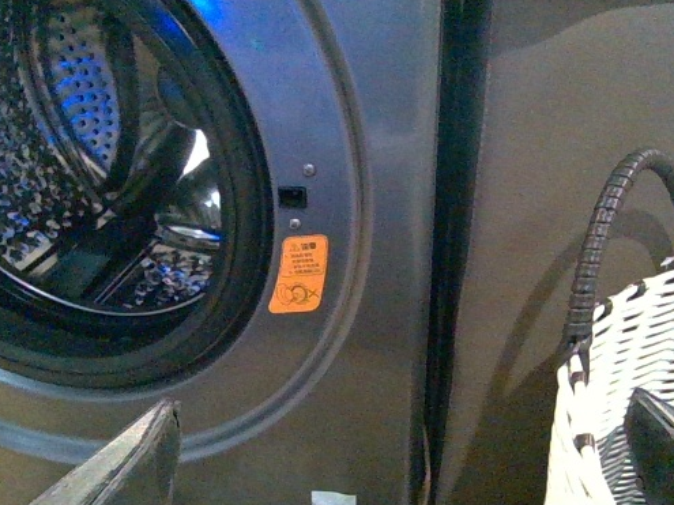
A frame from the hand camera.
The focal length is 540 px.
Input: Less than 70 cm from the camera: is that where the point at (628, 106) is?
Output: Yep.
